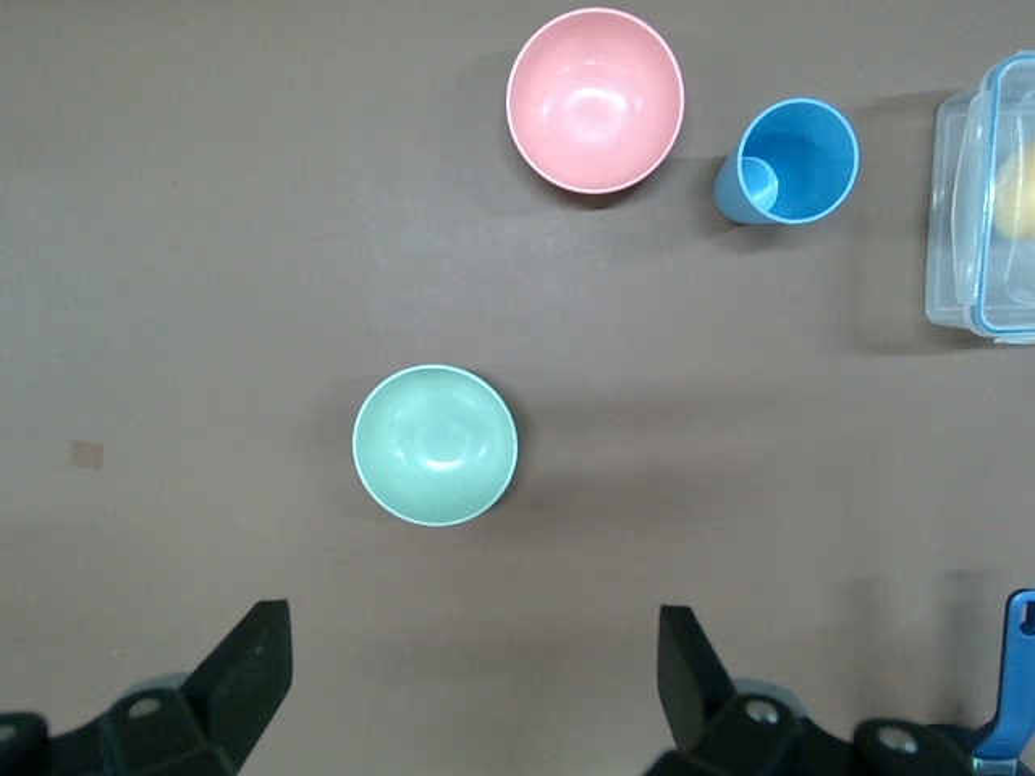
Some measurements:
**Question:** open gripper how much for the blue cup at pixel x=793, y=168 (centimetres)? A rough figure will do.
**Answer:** 9

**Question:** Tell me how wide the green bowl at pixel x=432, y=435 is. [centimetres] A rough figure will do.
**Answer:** 14

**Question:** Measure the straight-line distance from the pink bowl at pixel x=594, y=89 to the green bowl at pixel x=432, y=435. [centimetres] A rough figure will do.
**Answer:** 32

